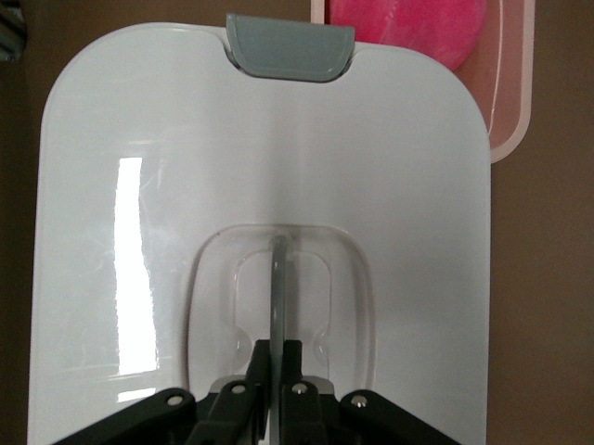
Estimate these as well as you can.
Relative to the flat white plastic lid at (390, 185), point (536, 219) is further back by 11 inches.
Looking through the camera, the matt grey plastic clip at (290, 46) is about 7 inches away.
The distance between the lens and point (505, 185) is 18 inches.
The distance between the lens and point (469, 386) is 7 inches.
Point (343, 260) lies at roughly 7 inches from the camera.
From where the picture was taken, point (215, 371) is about 7 inches away.
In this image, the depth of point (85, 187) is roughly 7 inches.
